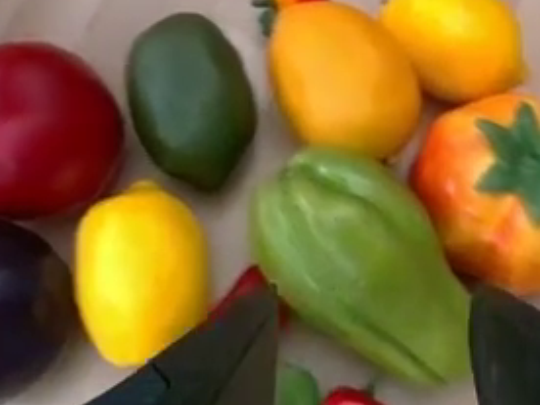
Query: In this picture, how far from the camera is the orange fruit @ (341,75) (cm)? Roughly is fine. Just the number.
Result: 25
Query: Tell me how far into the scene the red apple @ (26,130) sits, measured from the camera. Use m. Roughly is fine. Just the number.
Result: 0.23
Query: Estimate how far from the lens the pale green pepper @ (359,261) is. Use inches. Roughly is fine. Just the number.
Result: 8
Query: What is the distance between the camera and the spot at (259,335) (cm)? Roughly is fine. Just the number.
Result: 9
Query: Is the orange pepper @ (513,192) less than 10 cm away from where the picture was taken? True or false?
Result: false
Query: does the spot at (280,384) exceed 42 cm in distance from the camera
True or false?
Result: false
